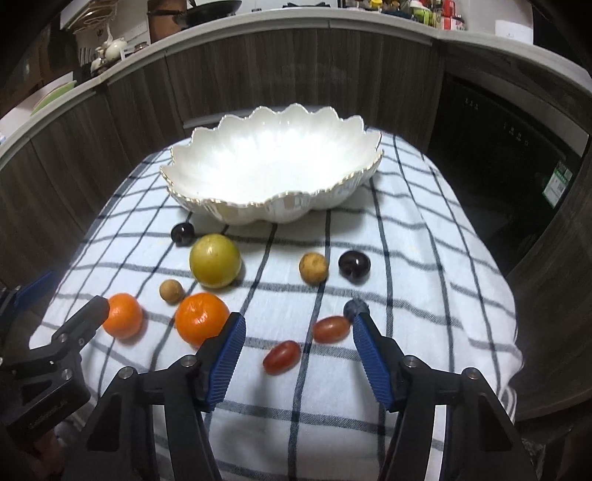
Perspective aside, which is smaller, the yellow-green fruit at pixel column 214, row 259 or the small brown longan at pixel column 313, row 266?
the small brown longan
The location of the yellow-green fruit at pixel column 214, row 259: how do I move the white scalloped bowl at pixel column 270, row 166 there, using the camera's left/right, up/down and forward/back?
left by 0.03 m / down by 0.14 m / back by 0.15 m
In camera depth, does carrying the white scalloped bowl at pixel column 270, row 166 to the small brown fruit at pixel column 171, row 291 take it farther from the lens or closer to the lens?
closer
